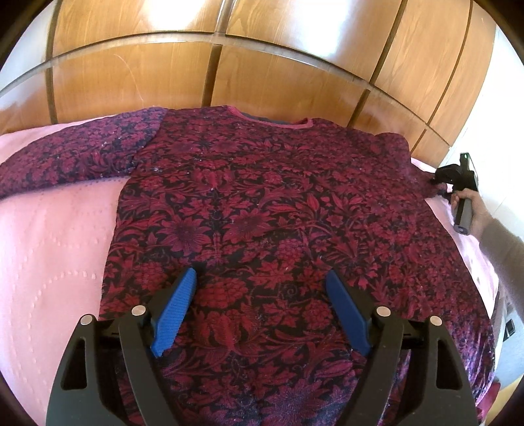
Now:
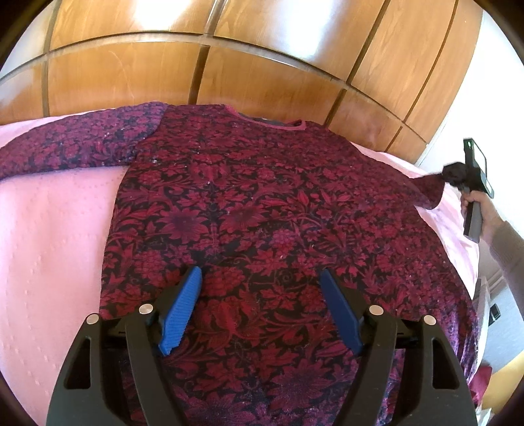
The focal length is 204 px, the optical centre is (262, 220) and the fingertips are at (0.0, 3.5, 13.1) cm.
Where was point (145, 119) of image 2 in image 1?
[143, 124]
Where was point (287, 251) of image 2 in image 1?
[293, 262]
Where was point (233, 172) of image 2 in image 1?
[237, 178]
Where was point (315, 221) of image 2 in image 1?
[324, 228]
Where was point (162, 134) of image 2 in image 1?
[162, 140]
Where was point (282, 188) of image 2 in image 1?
[291, 192]
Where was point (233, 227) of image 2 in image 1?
[238, 237]
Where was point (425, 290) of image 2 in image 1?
[438, 301]
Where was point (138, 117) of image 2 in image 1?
[136, 123]
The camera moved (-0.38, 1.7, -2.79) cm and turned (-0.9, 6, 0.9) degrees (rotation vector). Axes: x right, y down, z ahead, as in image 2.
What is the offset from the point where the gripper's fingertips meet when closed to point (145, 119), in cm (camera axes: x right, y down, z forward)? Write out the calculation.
In image 1: (143, 124)
Lens distortion: too large to triangulate
Depth ≈ 20.0 cm
Right of the camera ≈ -14.6 cm
Down from the camera ≈ -12.6 cm
Offset = (right, down, depth) - fingertips = (-14.6, -12.6, 20.0) - (0.0, 3.5, 13.1) = (-14.6, -16.1, 6.9) cm
Between the fingers? no
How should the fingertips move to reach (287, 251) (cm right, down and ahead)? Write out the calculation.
In image 1: (293, 262)
Lens distortion: too large to triangulate
Depth ≈ 13.8 cm
Right of the camera = (x - centre x) · depth / focal length = (287 - 262) · 13.8 / 204 = 1.7 cm
Down from the camera = (y - centre y) · depth / focal length = (251 - 220) · 13.8 / 204 = 2.1 cm
Offset = (right, down, depth) - fingertips = (1.7, 2.1, 13.8) - (0.0, 3.5, 13.1) = (1.7, -1.4, 0.7) cm
Between the fingers? maybe
